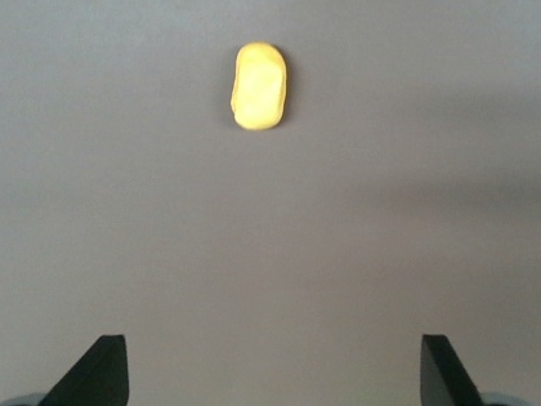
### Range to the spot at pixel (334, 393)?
Roughly 67.0 centimetres.

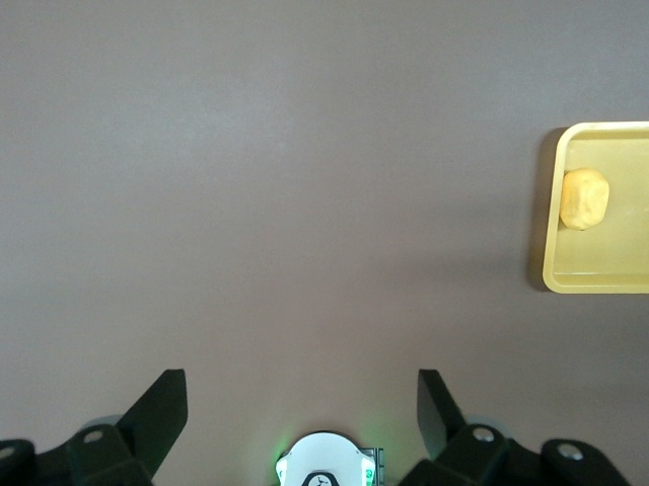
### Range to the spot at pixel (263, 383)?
Roughly 71.3 centimetres.

